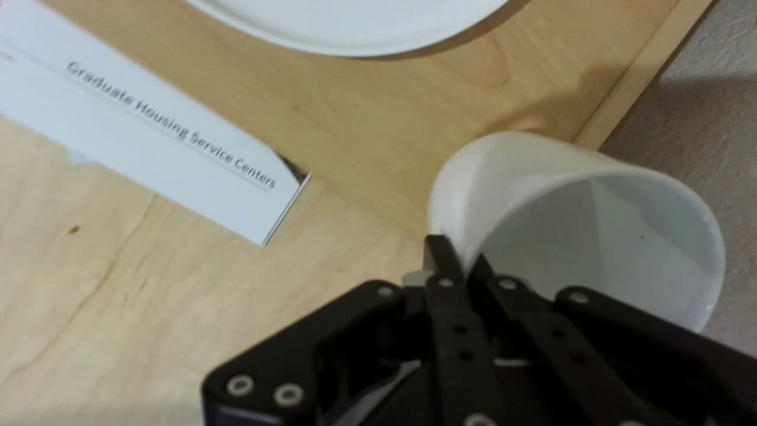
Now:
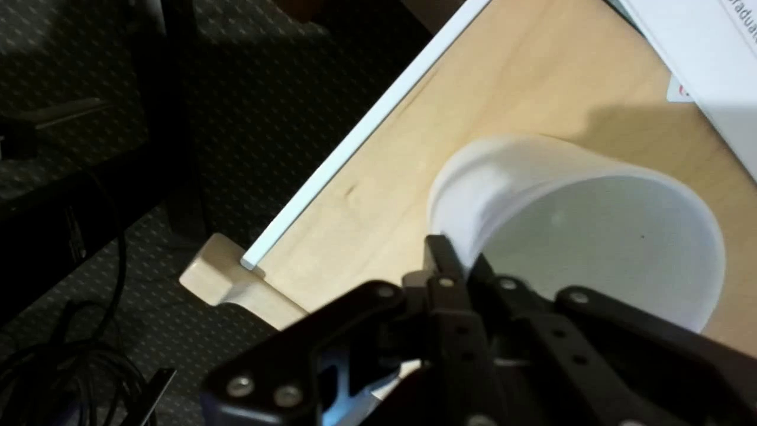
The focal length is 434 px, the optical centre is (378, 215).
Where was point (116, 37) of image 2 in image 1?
out of view
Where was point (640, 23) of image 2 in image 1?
out of view
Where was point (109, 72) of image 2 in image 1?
out of view
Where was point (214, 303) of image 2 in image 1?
out of view
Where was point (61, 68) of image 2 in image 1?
out of view
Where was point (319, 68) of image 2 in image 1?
hidden
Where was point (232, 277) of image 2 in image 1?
out of view
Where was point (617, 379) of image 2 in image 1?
on the gripper
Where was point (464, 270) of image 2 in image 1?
on the gripper
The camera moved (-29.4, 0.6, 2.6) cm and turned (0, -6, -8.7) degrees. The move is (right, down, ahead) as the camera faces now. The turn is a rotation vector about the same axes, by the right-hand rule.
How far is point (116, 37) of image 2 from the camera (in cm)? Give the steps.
Match in image 1: out of view, so can't triangulate
Depth ≈ 81.7 cm
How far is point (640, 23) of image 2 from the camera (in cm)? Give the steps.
Match in image 1: out of view, so can't triangulate
Depth ≈ 21.9 cm
